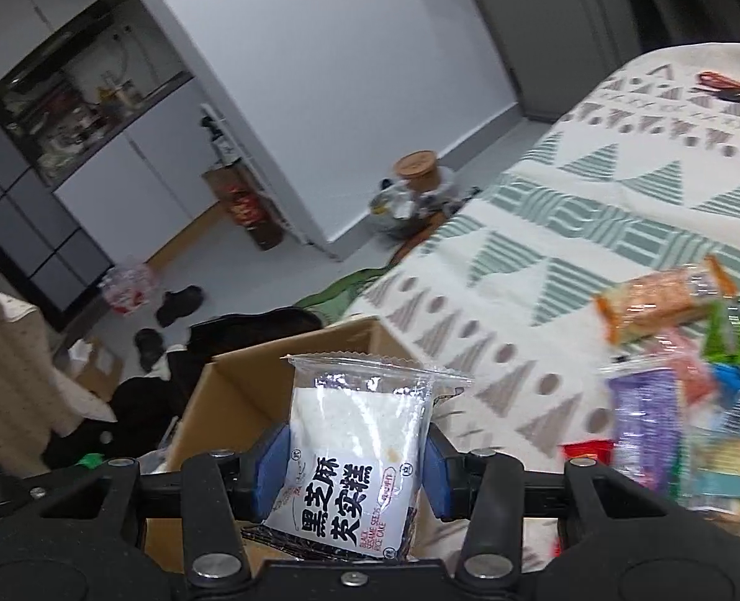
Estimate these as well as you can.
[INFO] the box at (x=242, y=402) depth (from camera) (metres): 0.363
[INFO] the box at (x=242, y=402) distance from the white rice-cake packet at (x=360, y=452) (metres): 0.266
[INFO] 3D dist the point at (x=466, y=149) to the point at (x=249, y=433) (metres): 1.417
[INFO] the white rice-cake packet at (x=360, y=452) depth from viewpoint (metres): 0.121
